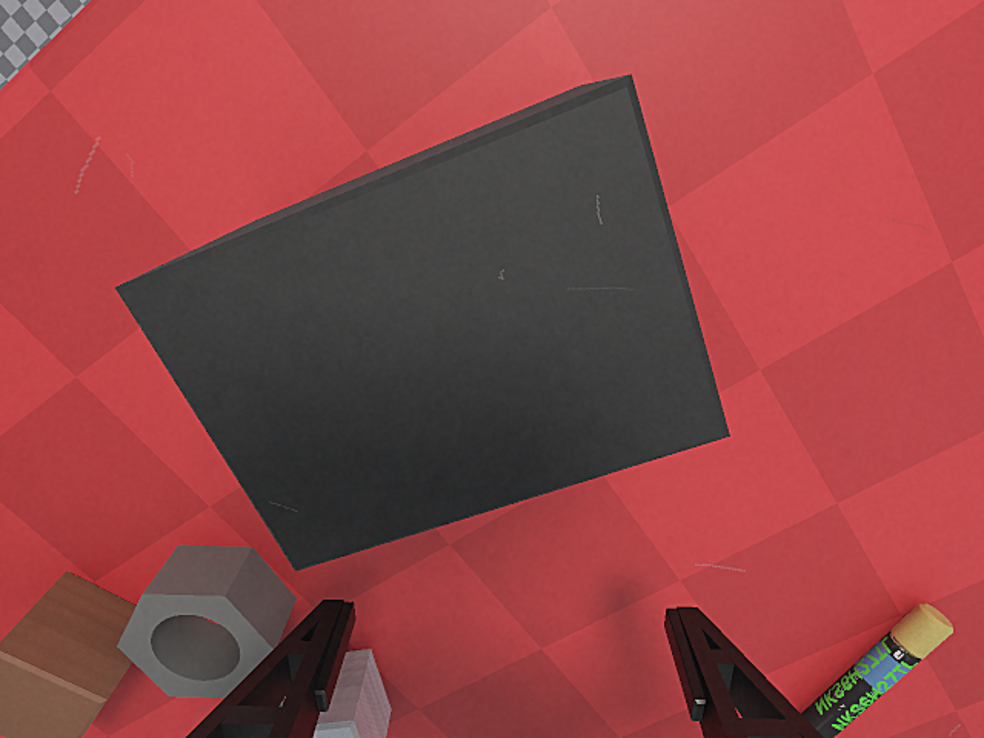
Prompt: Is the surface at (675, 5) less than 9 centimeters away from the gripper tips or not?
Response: No

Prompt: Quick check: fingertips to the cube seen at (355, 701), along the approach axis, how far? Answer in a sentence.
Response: I'd say 2.8 centimeters.

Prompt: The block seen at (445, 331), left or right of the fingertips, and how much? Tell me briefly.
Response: Maybe 1.0 centimeters to the left.

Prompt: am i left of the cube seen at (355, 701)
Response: No

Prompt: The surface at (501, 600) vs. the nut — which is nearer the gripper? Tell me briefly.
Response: the surface at (501, 600)

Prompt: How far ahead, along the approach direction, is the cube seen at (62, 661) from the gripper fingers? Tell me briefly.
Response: About 2.1 centimeters along the axis.

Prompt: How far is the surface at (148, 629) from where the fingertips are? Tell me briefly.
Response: Something like 10.8 centimeters.

